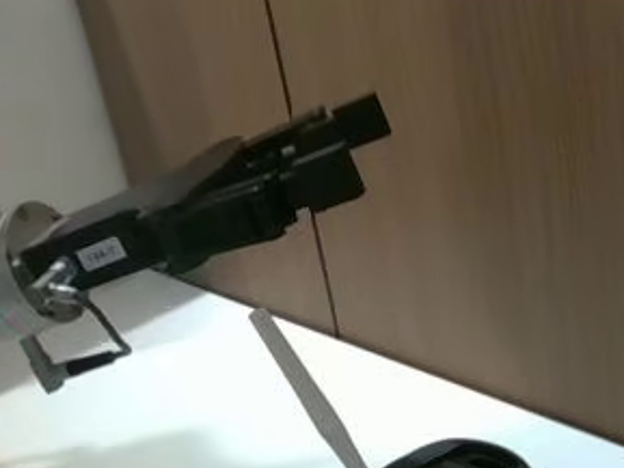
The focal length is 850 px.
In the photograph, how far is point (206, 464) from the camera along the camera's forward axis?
0.600m

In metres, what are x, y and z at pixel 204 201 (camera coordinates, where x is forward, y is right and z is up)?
(0.306, -0.039, 0.011)

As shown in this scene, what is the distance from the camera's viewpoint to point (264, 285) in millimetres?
837

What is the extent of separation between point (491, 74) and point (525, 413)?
229 mm

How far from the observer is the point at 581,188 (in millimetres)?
501

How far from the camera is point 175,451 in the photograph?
62.4cm

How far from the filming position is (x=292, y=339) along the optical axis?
773 millimetres

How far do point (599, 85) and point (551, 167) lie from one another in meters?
0.058

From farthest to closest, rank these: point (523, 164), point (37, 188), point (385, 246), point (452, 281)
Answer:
point (37, 188) > point (385, 246) > point (452, 281) > point (523, 164)

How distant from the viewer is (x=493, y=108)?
0.531 m

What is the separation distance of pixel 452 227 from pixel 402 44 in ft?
0.412

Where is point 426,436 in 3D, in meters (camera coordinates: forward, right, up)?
(0.584, 0.077, -0.139)

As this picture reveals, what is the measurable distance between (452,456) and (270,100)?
1.340ft

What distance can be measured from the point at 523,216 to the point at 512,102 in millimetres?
71

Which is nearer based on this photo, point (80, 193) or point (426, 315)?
point (426, 315)

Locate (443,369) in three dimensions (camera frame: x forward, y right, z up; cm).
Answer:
(65.6, 9.8, -10.4)

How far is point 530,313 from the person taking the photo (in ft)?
1.858

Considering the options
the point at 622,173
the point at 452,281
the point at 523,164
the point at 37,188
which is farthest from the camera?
the point at 37,188

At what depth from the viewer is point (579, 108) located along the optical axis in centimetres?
48.4

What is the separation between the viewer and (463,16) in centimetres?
52.5

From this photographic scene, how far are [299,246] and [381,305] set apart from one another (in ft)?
0.351

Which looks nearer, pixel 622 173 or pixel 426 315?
pixel 622 173
